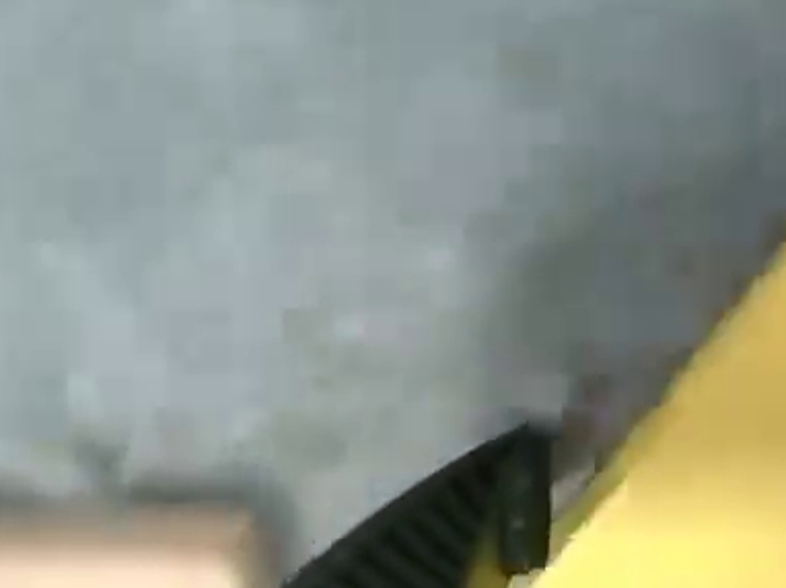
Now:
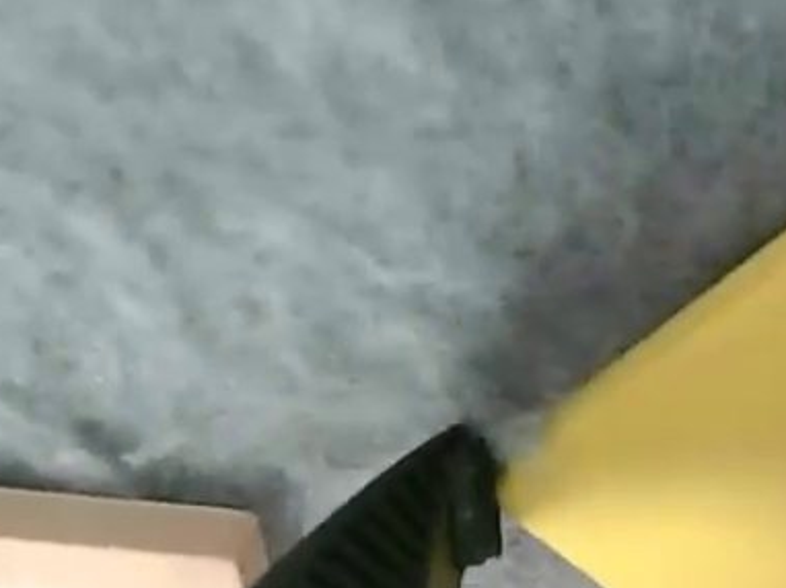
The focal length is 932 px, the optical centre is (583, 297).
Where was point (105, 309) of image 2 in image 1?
[78, 312]
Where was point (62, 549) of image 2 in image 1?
[54, 561]
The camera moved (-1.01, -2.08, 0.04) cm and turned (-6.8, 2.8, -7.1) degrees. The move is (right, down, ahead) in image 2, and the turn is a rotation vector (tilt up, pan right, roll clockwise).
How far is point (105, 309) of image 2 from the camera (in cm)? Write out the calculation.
In image 1: (78, 312)
Lens distortion: small
Without the rotation = (78, 312) rotated by (6.8, -2.8, 7.1) degrees = (22, 132)
Disparity in y = 132 - 309 = -177 px
Pixels from centre = 132 - 297 = -165 px
Depth = (focal length * move down - pixels from centre * move ahead) / disparity = (932 * (-2.08) - (-165) * 0.04) / (-177) = (-1938.56 - (-6.6)) / (-177) = -1931.96 / (-177) = 10.9 cm
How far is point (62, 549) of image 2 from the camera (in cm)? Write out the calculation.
In image 1: (54, 561)
Lens distortion: small
Without the rotation = (54, 561) rotated by (6.8, -2.8, 7.1) degrees = (-18, 381)
Disparity in y = 381 - 549 = -168 px
Pixels from centre = 381 - 297 = 84 px
Depth = (focal length * move down - pixels from centre * move ahead) / disparity = (932 * (-2.08) - 84 * 0.04) / (-168) = (-1938.56 - 3.36) / (-168) = -1941.92 / (-168) = 11.6 cm
